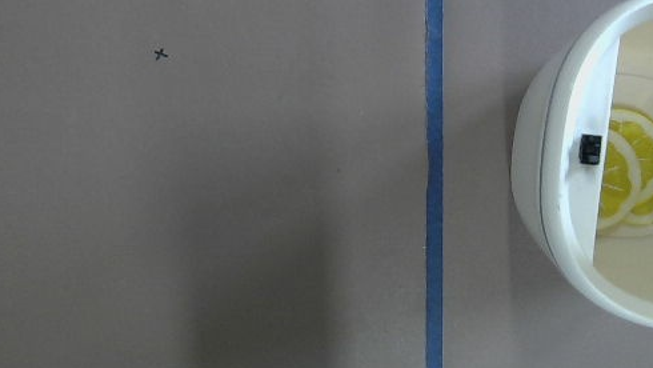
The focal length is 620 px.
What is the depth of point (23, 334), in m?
0.38
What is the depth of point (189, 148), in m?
0.38
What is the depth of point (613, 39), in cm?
23.7
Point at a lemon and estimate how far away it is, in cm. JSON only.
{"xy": [621, 172], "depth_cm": 36.3}
